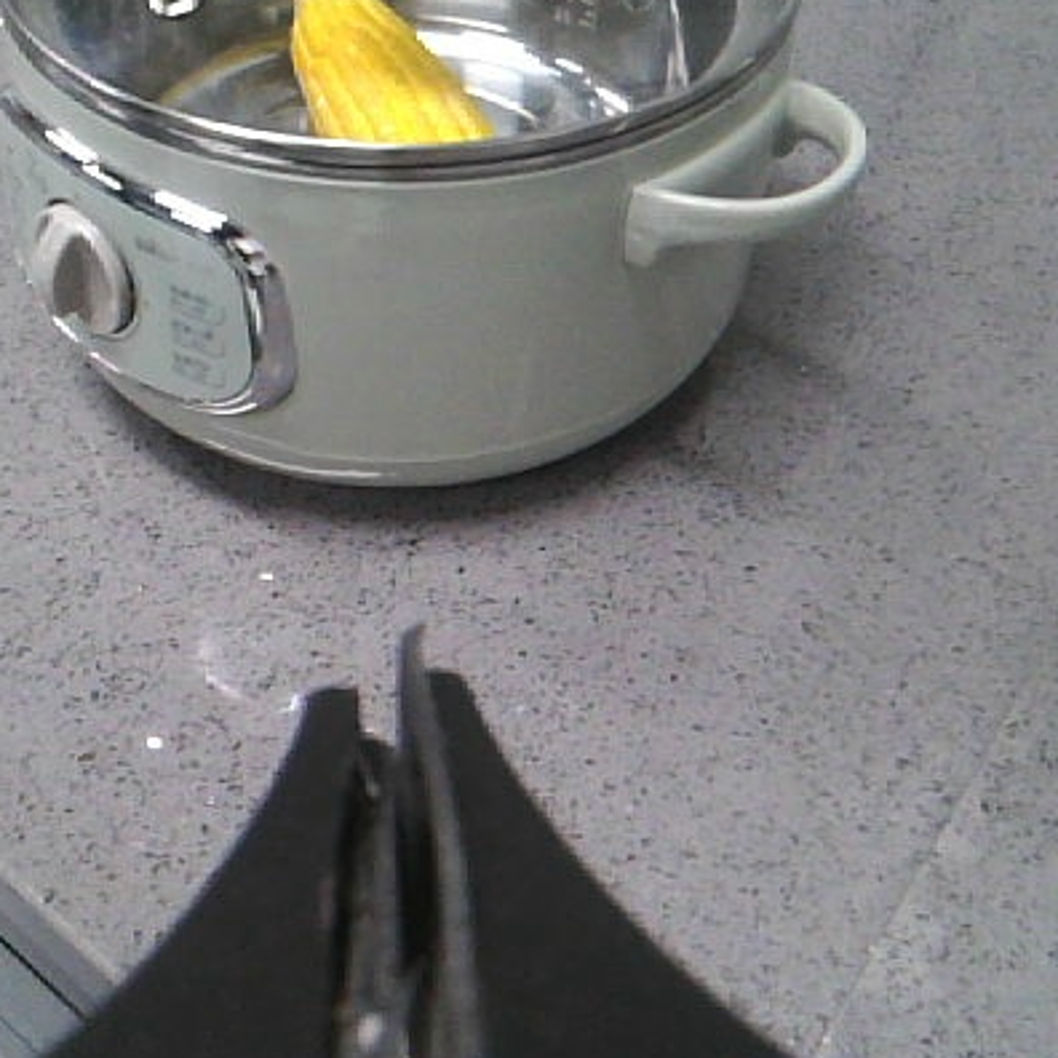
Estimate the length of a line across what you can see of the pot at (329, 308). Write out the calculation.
Real size: about 24.1 cm
Edges: (1, 148), (864, 148)
Size in pixels = 864 - 1 = 863 px
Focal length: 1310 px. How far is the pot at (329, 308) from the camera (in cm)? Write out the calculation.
Depth = focal length * real size / size in pixels = 1310 * 24.1 / 863 = 36.6 cm
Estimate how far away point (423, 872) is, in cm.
9.2
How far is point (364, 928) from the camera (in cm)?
8.3
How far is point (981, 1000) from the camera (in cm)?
31.7
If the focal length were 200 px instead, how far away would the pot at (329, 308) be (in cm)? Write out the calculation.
Depth = focal length * real size / size in pixels = 200 * 24.1 / 863 = 5.6 cm
